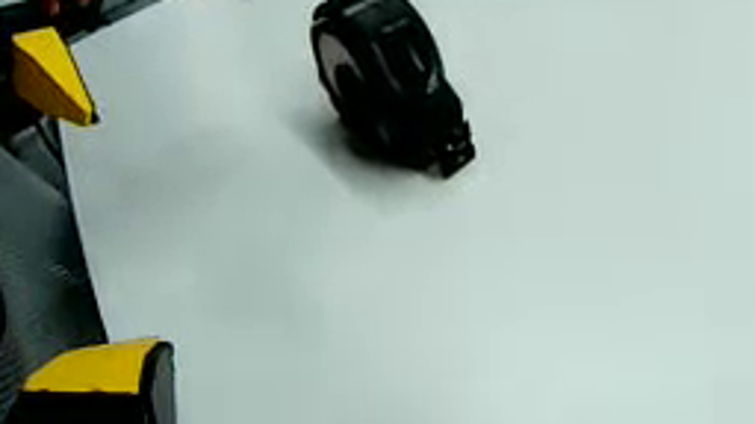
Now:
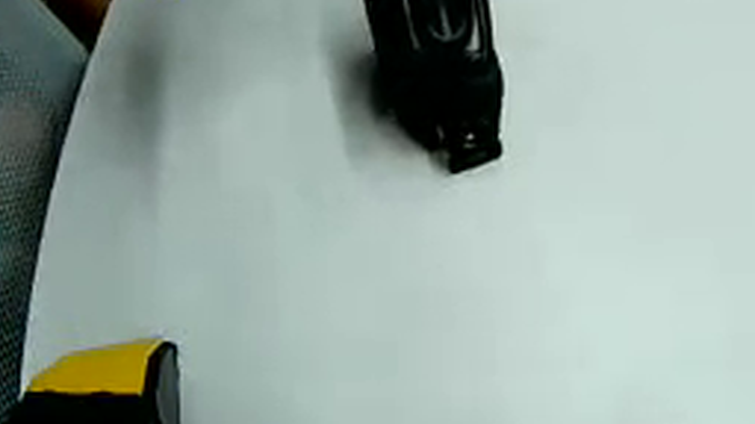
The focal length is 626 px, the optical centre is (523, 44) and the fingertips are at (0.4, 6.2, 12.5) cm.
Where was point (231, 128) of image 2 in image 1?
[228, 205]
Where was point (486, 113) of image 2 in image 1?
[457, 125]
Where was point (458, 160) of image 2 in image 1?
[447, 166]
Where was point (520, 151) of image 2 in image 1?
[488, 152]
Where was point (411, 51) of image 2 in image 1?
[393, 92]
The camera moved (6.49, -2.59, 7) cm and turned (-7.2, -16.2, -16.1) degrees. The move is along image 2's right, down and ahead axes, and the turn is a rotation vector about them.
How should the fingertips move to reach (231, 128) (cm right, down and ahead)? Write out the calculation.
Same point in image 1: (228, 205)
Lens distortion: large, but it mostly cancels out here
Corrected for the turn = (228, 205) rotated by (7.2, 16.2, 16.1) degrees = (406, 58)
Disparity in x = 406 − 231 = 175 px
Pixels from centre = 406 − 523 = -117 px
Depth = (focal length × move right − pixels from centre × move ahead) ÷ disparity = (626 × 6.49 − (-117) × 7) ÷ 175 = (4062.74 − (-819)) ÷ 175 = 4881.74 ÷ 175 = 27.9 cm
Right of the camera ≈ -14.2 cm
Down from the camera ≈ 4.1 cm
From the fingertips = (right, down, depth) − fingertips = (-14.2, 4.1, 27.9) − (0.4, 6.2, 12.5) = (-14.6, -2.1, 15.4) cm
Would closing now pinch that exact spot? no
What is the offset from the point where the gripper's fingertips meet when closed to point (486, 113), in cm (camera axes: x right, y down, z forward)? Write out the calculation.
Same point in image 1: (457, 125)
Lens distortion: small
Corrected for the turn = (457, 125) rotated by (7.2, 16.2, 16.1) degrees = (624, 50)
Disparity in x = 624 − 486 = 138 px
Pixels from centre = 624 − 523 = 101 px
Depth = (focal length × move right − pixels from centre × move ahead) ÷ disparity = (626 × 6.49 − 101 × 7) ÷ 138 = (4062.74 − 707) ÷ 138 = 3355.74 ÷ 138 = 24.3 cm
Right of the camera = (x − centre x) × depth ÷ focal length = (486 − 523) × 24.3 ÷ 626 = -1.4 cm
Down from the camera = (y − centre y) × depth ÷ focal length = (113 − 44) × 24.3 ÷ 626 = 2.7 cm
From the fingertips = (right, down, depth) − fingertips = (-1.4, 2.7, 24.3) − (0.4, 6.2, 12.5) = (-1.8, -3.5, 11.8) cm
Would closing now pinch that exact spot? no
